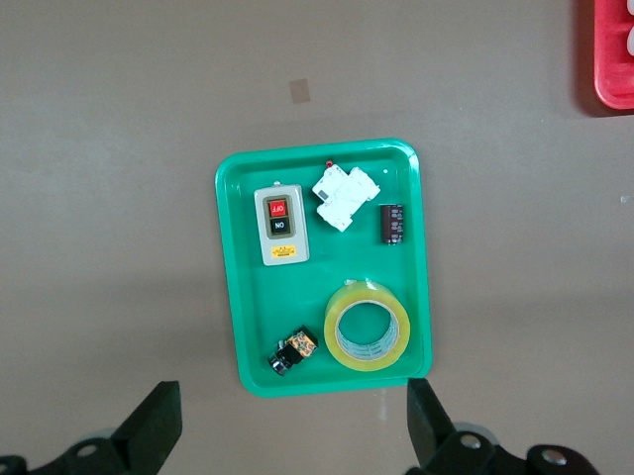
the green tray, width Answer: about 26cm
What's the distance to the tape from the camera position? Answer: about 54cm
